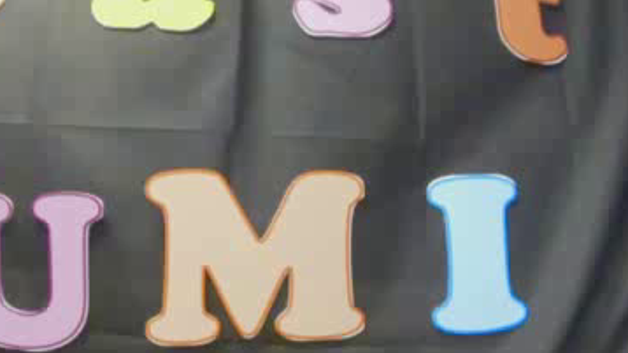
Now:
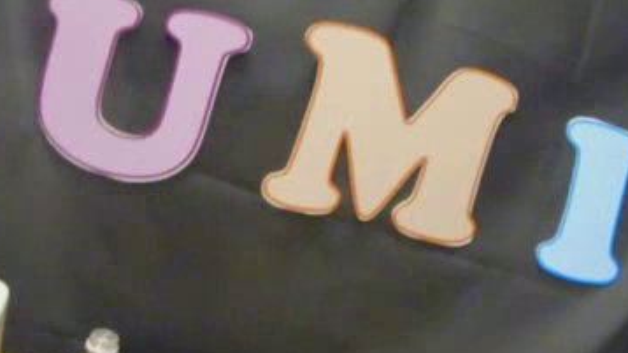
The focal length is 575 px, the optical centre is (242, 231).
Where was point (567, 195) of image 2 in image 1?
[447, 256]
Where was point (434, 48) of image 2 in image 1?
[268, 163]
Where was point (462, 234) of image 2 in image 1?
[350, 325]
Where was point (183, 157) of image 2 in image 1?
[77, 321]
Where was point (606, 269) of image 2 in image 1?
[512, 311]
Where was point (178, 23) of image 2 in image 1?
[42, 207]
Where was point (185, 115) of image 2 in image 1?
[68, 285]
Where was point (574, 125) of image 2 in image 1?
[433, 188]
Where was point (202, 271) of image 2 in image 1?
out of view
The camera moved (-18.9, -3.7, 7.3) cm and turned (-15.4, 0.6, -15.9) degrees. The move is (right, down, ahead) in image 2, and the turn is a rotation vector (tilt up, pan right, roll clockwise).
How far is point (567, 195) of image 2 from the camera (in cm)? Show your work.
Same point in image 1: (447, 256)
Lens distortion: too large to triangulate
Depth ~ 81.8 cm
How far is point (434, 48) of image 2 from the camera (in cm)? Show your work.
Same point in image 1: (268, 163)
Lens distortion: too large to triangulate
Depth ~ 79.5 cm
